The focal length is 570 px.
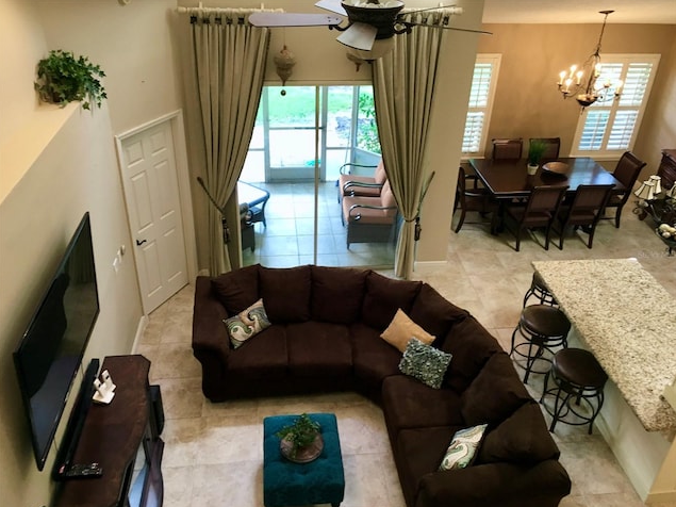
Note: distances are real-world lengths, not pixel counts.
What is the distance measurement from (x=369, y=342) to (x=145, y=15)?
142 inches

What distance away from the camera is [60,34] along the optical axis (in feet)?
14.2

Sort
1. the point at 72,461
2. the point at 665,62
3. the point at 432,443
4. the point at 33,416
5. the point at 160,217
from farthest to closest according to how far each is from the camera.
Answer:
the point at 665,62 > the point at 160,217 > the point at 432,443 > the point at 72,461 > the point at 33,416

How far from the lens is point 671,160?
27.7ft

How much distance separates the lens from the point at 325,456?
4.22m

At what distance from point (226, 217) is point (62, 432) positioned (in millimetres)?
3278

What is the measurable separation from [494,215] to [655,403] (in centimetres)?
434

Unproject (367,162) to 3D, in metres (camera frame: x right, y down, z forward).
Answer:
(0.35, -1.08, 6.79)

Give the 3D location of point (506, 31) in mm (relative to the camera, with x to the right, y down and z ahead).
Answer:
(2437, -3216, 8266)

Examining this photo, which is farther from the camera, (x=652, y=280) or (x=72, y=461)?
(x=652, y=280)

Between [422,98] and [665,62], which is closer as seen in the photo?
[422,98]

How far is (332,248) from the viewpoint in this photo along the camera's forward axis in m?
7.23

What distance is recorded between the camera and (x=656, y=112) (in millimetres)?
9252

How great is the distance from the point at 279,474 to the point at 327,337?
1570 mm

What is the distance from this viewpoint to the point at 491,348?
467 centimetres

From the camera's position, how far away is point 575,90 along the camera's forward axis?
342 inches

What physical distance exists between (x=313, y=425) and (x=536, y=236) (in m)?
5.24

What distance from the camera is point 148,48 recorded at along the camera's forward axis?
207 inches

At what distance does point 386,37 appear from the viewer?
3.00 m

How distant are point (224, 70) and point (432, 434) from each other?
13.1 feet

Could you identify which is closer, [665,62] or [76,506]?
[76,506]

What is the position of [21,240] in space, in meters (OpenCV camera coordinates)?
(-1.80, -0.08, 3.24)

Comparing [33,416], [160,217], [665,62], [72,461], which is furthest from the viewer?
[665,62]
